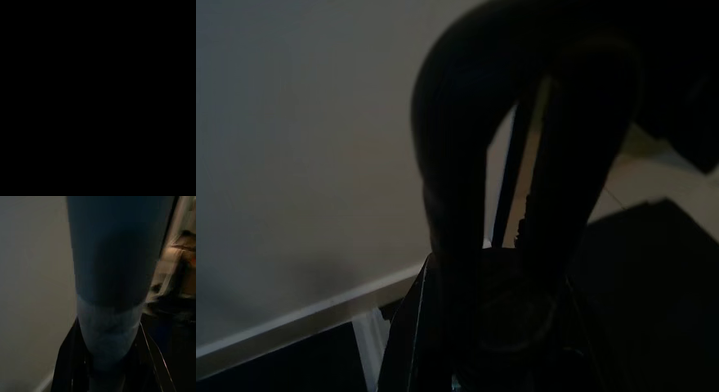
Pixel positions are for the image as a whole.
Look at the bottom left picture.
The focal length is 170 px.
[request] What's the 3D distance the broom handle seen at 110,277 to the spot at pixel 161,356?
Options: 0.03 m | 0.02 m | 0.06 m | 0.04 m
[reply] 0.04 m
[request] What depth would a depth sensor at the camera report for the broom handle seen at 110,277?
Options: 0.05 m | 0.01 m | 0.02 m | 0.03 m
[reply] 0.05 m
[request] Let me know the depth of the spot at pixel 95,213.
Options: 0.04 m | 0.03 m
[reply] 0.04 m
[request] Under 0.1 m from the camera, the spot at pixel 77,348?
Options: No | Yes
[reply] Yes
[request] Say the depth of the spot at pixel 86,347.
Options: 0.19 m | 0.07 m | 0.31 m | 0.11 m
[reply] 0.07 m
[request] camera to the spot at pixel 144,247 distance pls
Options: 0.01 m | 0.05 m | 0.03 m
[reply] 0.05 m
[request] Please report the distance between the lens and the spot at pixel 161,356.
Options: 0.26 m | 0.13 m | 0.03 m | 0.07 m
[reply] 0.07 m
